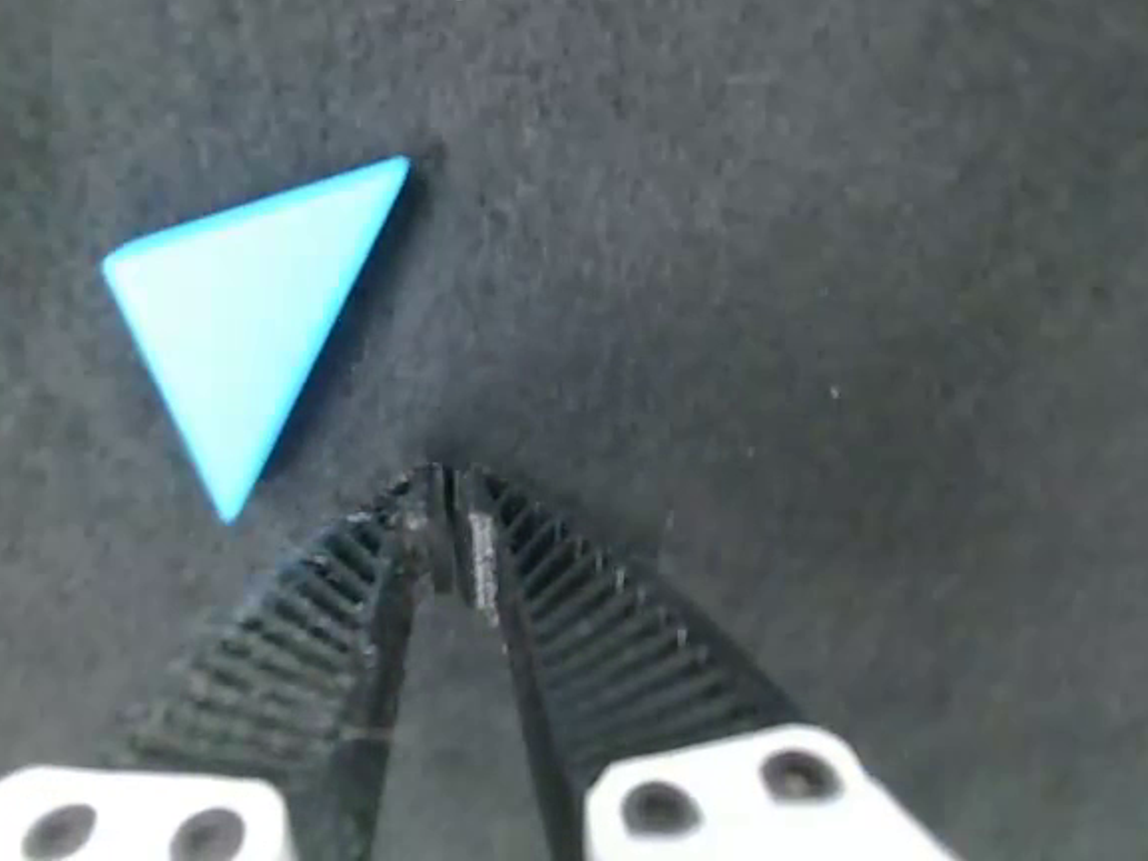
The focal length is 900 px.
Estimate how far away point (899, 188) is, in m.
0.123
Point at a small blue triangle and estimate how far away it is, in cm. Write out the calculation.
Position in the image: (232, 297)
Opposite edges: (125, 245), (323, 343)
Apparent size = √((323 - 125)² + (343 - 245)²) = 221 px
Real size ≈ 2.7 cm
Depth = focal length × real size / apparent size = 900 × 2.7 / 221 = 11.0 cm
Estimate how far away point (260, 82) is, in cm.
11.3
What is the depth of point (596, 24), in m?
0.113
